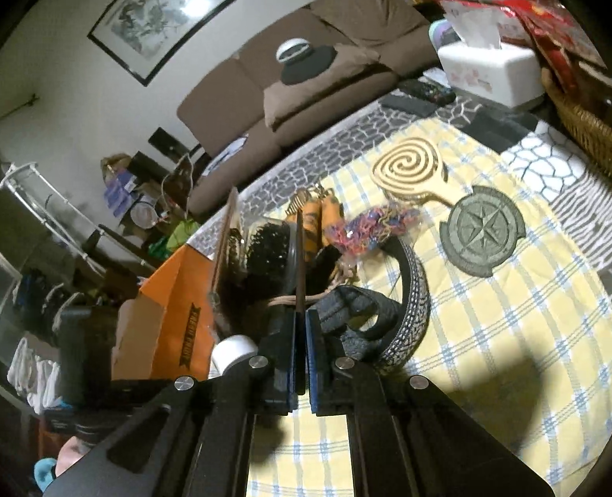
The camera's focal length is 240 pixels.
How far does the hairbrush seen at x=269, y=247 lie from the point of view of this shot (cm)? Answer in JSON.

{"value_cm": 24.8}

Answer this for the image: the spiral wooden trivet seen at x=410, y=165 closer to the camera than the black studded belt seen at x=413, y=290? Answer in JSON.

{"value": false}

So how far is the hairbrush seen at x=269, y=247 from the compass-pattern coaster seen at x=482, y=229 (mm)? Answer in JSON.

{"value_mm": 208}

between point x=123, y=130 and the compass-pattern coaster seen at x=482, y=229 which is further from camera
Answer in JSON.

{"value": "point x=123, y=130"}

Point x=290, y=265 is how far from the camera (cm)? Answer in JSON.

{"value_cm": 23.7}

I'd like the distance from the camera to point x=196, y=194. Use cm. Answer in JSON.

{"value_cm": 114.1}

